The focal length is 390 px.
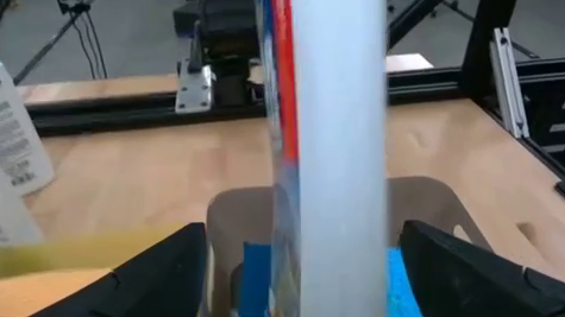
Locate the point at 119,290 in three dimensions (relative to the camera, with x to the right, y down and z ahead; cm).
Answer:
(-2.8, 2.3, 6.5)

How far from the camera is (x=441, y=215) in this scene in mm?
320

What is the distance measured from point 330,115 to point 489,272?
4.2 cm

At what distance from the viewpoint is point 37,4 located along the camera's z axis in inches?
154.65

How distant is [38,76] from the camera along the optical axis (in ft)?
8.64

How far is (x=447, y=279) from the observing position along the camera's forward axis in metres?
0.08

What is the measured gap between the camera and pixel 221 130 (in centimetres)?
53.2

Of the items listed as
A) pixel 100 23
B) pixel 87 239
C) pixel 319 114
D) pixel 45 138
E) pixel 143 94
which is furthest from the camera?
pixel 100 23

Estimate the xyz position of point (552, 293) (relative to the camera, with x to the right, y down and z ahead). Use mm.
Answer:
(45, 23, 65)

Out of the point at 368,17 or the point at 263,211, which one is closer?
the point at 368,17

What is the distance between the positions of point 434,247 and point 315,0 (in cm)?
6.0

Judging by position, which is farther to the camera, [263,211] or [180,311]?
[263,211]

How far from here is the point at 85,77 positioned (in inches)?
102.24

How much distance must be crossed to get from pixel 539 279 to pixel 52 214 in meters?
0.45

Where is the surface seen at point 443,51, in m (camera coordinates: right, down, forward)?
(1.091, -0.729, 2.677)

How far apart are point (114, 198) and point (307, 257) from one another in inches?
15.68

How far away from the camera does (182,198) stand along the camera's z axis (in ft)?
1.38

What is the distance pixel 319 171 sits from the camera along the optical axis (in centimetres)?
7.2

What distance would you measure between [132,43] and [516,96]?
2.95 metres

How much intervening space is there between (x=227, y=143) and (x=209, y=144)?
24mm

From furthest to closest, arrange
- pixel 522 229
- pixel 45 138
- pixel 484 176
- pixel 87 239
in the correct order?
pixel 45 138, pixel 484 176, pixel 522 229, pixel 87 239

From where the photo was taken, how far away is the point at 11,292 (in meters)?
0.24
